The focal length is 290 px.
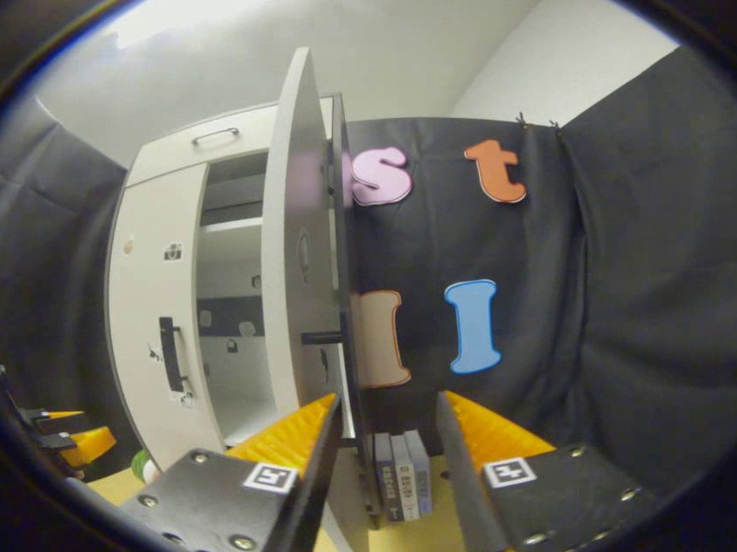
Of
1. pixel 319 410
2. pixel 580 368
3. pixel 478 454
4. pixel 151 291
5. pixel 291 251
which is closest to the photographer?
pixel 478 454

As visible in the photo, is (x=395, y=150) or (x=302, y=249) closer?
(x=302, y=249)

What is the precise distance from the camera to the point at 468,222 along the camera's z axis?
30.35 inches

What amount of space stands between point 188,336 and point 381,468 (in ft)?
1.47

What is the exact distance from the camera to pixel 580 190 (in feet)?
2.36

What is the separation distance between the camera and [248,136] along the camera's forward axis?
0.45 metres

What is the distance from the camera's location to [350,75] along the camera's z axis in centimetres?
152.4

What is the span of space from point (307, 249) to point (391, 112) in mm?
2376

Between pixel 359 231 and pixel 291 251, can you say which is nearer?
pixel 291 251

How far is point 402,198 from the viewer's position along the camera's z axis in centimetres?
79.5

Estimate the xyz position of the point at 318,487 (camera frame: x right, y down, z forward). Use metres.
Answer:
(-0.019, 0.083, 0.069)

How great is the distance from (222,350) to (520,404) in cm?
92.9

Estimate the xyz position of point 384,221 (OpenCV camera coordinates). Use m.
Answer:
(0.045, -0.178, 0.789)

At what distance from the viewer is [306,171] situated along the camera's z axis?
236 mm

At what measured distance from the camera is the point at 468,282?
751 millimetres

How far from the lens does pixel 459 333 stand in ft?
2.43

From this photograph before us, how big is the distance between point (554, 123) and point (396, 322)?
3.660 ft

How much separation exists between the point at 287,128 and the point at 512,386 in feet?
2.91

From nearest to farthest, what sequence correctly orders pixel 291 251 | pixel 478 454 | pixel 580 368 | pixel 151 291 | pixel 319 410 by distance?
pixel 478 454
pixel 319 410
pixel 291 251
pixel 151 291
pixel 580 368

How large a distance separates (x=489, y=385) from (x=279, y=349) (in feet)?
2.54

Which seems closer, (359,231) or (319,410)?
(319,410)

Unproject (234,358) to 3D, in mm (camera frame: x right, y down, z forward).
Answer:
(-386, 264, 696)

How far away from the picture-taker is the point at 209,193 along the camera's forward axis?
574 mm
